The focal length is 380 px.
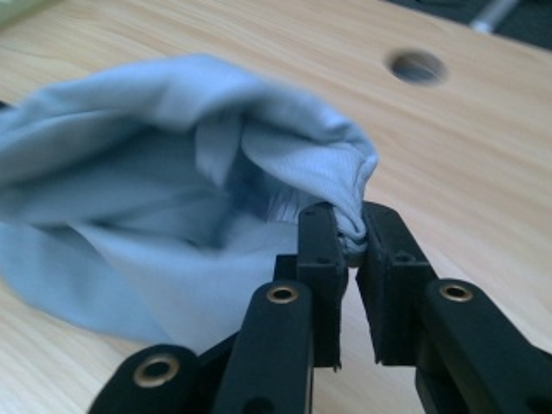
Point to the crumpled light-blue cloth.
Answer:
(118,214)

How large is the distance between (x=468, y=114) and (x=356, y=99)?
8.7cm

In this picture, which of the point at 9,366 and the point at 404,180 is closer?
the point at 9,366

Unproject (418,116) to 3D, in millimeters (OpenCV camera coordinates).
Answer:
(109, -69, 278)

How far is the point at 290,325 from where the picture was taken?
61mm

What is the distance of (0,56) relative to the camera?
0.358 metres

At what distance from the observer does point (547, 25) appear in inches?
51.73

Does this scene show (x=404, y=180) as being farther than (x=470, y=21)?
No

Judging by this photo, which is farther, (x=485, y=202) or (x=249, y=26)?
(x=249, y=26)

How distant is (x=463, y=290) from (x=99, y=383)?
0.185 meters

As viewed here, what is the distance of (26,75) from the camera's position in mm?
340

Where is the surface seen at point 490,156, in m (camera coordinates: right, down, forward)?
(0.152, -0.036, 0.251)

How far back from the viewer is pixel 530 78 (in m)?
0.295

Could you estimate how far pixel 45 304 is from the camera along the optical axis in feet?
0.696

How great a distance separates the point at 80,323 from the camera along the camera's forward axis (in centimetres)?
20.6

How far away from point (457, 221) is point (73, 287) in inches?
8.87

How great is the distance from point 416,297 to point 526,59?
339 millimetres

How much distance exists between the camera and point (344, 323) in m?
0.194
